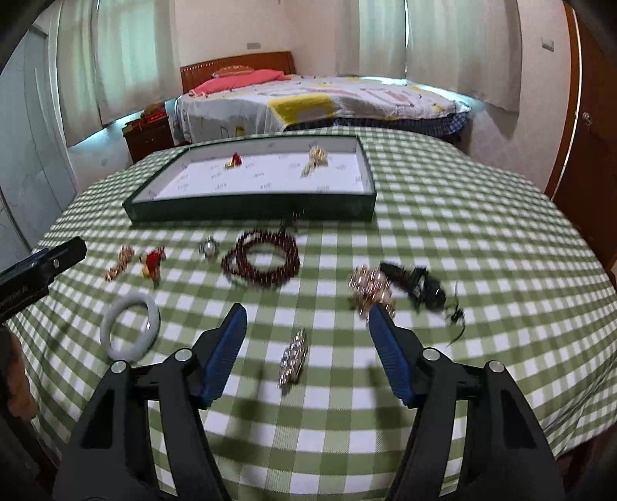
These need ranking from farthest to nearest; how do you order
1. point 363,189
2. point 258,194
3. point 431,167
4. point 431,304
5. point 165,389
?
point 431,167, point 363,189, point 258,194, point 431,304, point 165,389

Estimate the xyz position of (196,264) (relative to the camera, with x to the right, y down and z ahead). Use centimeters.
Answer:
(-10.8, 1.5, 21.2)

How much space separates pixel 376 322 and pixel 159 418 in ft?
0.50

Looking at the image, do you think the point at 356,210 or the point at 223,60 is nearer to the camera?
the point at 356,210

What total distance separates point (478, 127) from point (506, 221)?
1509mm

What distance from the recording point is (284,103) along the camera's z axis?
59.1 centimetres

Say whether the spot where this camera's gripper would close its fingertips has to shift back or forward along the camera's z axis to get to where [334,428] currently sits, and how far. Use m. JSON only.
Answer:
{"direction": "back", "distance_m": 0.022}

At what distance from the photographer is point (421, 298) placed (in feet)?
0.55

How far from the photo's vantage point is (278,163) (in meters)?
0.37

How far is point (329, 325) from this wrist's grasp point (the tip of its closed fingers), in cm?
3.9

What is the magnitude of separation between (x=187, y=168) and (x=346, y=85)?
1080mm

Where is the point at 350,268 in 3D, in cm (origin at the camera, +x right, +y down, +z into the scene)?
(3.6, 1.7, 20.0)

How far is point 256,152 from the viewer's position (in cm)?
40.2

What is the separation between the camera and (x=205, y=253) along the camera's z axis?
212 mm

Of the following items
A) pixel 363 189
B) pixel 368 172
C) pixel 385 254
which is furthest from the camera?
pixel 363 189

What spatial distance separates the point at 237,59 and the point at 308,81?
1.21 metres

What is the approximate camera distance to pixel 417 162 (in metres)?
0.37

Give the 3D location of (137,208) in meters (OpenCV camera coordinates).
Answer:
(-0.228, -0.054, 0.254)

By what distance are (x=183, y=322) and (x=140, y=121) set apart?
2.32 m

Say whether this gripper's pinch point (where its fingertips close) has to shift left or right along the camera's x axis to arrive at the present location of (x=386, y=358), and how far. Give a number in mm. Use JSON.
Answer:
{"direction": "right", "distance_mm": 30}

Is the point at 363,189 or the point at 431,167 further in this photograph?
the point at 431,167

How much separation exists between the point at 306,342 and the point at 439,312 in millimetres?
104

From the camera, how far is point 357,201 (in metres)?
0.23

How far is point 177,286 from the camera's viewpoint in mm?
191

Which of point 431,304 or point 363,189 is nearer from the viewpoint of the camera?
point 431,304

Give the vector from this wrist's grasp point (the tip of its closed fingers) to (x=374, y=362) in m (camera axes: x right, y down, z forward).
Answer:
(0.042, 0.037, 0.009)

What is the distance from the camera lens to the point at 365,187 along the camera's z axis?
0.922ft
